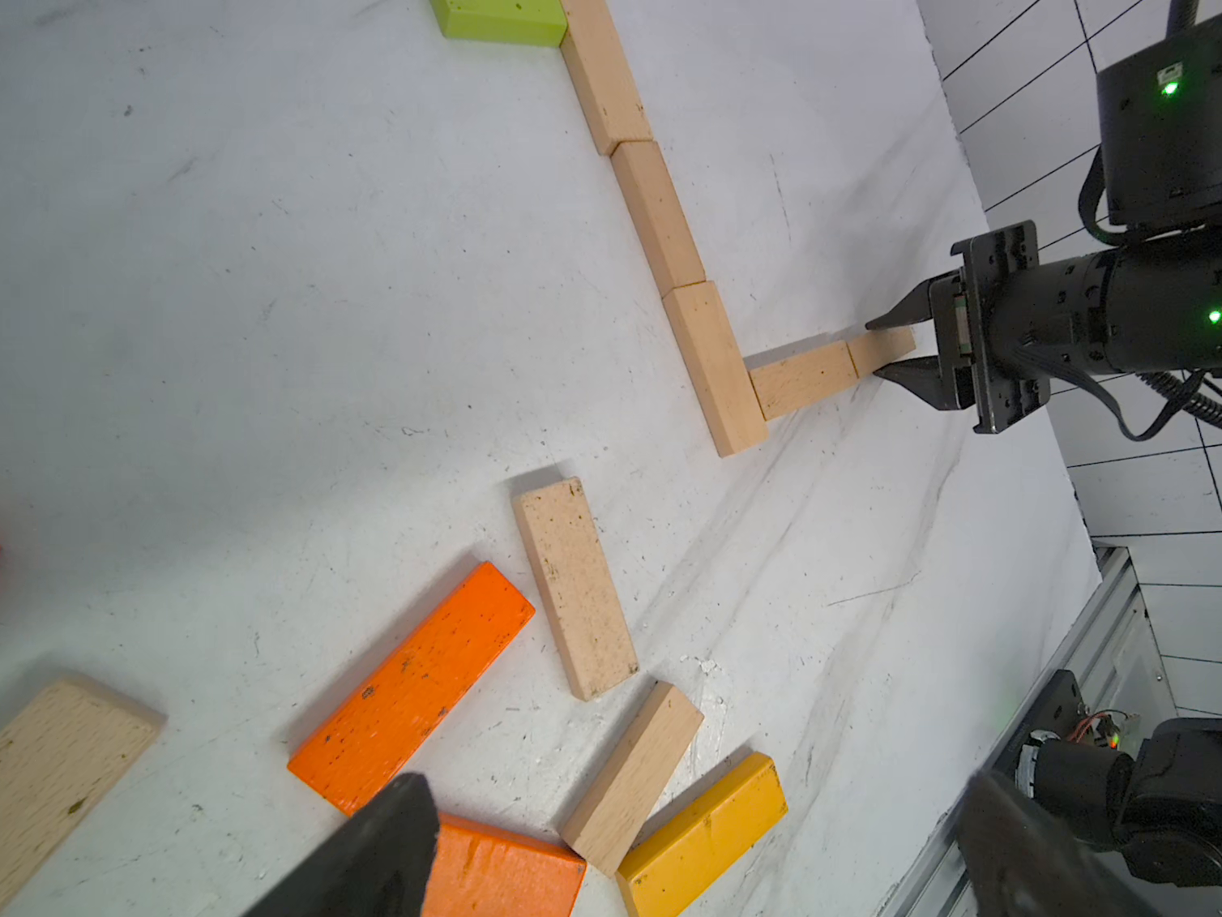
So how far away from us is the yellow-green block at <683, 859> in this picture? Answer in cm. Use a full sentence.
Relative to the camera, the yellow-green block at <683, 859> sits at a depth of 24.9 centimetres.
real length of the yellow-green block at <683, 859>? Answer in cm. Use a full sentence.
The estimated length of the yellow-green block at <683, 859> is 9.1 centimetres.
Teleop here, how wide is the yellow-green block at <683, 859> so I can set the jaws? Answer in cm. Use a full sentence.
To fit around the yellow-green block at <683, 859>, the fingers should spread 3.5 centimetres.
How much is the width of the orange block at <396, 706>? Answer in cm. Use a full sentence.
The true width of the orange block at <396, 706> is 2.9 centimetres.
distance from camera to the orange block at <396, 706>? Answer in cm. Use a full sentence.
Looking through the camera, the orange block at <396, 706> is about 19.7 centimetres away.
